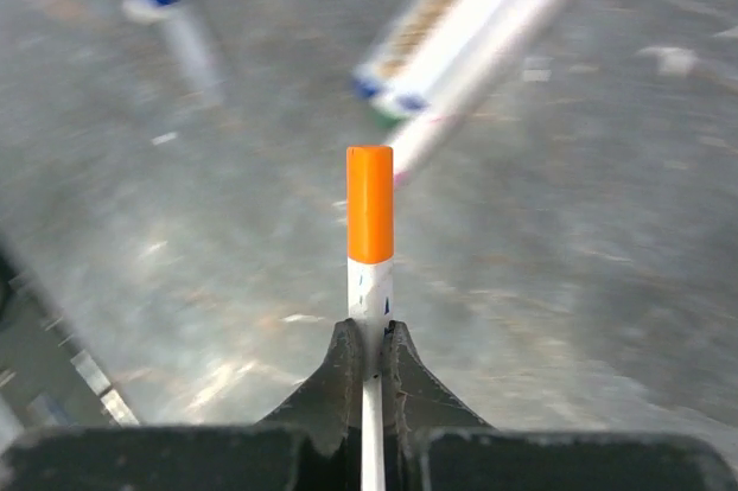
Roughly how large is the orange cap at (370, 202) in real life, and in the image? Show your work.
Real size ≈ 3.0 cm
Edges: (370, 146), (370, 263)
Size in pixels = 263 − 146 = 117 px
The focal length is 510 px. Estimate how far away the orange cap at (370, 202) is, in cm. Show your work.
Depth = focal length × real size / size in pixels = 510 × 3.0 / 117 = 13.1 cm
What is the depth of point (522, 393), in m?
0.205
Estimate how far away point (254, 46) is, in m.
0.219
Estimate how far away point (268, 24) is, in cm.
21.3
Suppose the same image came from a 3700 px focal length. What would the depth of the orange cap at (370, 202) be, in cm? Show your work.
Depth = focal length × real size / size in pixels = 3700 × 3.0 / 117 = 94.9 cm
